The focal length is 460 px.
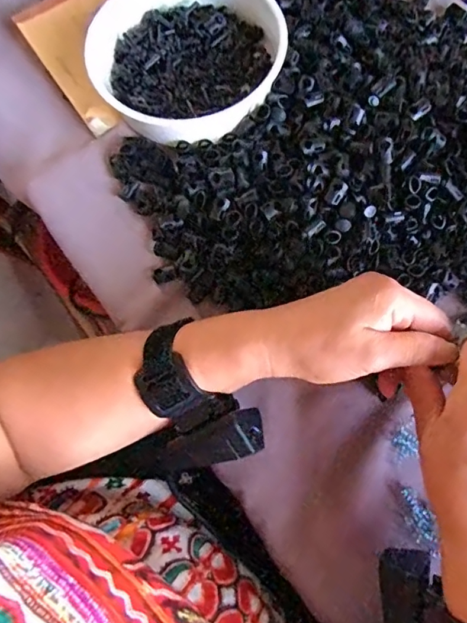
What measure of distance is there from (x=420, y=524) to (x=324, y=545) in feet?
0.234

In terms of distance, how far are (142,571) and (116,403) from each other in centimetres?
9.7

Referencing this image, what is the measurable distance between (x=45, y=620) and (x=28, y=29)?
464mm

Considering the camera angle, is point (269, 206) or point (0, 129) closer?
point (269, 206)

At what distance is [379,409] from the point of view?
13.53 inches

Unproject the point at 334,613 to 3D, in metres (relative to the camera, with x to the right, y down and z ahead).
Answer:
(0.072, 0.210, 0.325)

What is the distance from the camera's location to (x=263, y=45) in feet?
1.351

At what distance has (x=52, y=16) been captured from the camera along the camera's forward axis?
43.8 centimetres

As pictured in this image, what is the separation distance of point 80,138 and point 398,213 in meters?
0.285

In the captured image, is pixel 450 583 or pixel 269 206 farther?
pixel 269 206

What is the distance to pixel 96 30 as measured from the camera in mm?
395

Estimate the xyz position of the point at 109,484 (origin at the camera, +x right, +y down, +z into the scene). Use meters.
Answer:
(-0.095, 0.136, 0.387)

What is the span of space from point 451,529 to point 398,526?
7.8cm

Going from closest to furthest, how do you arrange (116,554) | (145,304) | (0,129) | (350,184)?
(116,554), (350,184), (145,304), (0,129)

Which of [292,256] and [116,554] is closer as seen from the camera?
[116,554]

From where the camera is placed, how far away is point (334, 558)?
0.332m

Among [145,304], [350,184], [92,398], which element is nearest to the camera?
[92,398]

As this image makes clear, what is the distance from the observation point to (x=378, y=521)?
0.334 metres

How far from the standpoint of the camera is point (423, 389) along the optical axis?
28.5 cm

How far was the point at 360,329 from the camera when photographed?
26.4 centimetres

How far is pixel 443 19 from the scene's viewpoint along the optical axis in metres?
0.396

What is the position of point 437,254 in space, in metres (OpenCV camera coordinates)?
(0.163, -0.045, 0.346)

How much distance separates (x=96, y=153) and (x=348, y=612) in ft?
1.349
